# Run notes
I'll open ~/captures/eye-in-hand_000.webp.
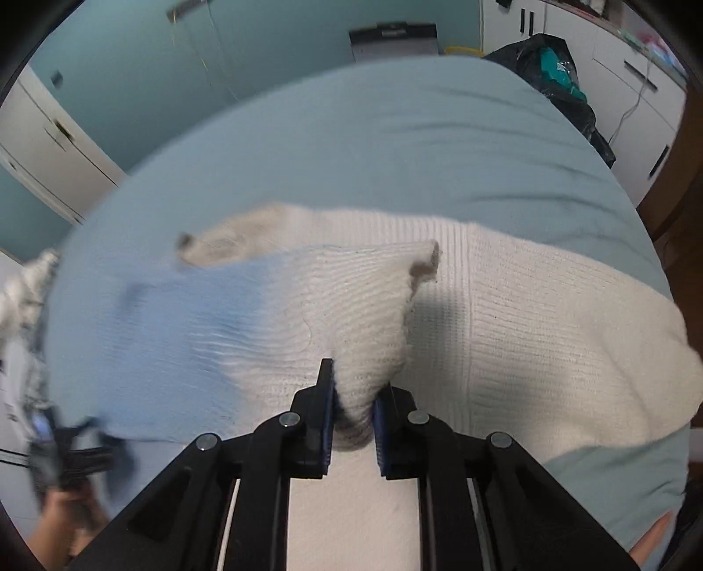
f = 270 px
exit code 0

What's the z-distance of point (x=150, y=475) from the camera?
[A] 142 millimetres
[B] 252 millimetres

[B] 252 millimetres

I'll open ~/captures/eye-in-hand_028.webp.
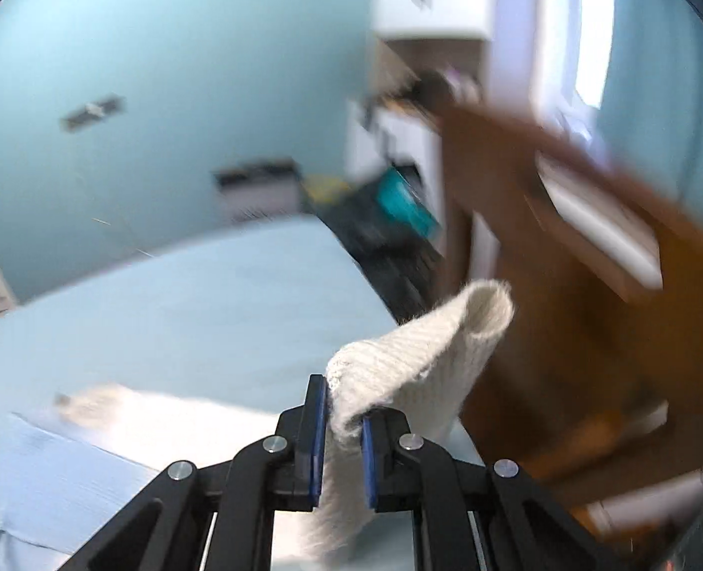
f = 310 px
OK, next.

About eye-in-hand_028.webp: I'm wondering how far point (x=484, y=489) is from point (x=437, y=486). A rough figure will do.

16 millimetres

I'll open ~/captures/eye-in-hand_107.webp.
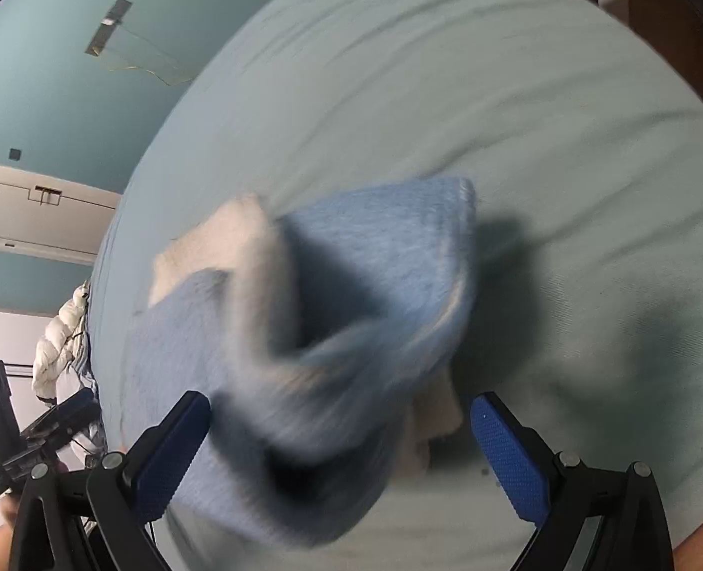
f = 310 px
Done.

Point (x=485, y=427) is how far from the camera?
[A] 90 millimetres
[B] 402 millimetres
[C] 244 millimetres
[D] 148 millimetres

[A] 90 millimetres

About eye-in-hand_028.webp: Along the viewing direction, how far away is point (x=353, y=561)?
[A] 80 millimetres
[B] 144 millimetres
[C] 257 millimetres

[C] 257 millimetres

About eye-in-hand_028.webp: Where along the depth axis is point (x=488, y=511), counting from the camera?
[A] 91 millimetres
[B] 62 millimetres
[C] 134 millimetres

[B] 62 millimetres

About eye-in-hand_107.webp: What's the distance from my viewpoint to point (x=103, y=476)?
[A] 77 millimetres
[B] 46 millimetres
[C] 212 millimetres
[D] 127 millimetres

[B] 46 millimetres

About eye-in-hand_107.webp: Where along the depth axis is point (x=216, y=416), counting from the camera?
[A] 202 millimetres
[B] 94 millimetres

[B] 94 millimetres

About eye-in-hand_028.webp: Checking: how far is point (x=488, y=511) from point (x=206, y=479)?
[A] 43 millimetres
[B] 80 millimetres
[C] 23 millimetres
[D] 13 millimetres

[B] 80 millimetres

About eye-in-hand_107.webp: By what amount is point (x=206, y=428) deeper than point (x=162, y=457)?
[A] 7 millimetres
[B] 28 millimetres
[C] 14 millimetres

[B] 28 millimetres

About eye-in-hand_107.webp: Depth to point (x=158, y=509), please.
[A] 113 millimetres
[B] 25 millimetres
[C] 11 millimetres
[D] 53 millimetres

[D] 53 millimetres

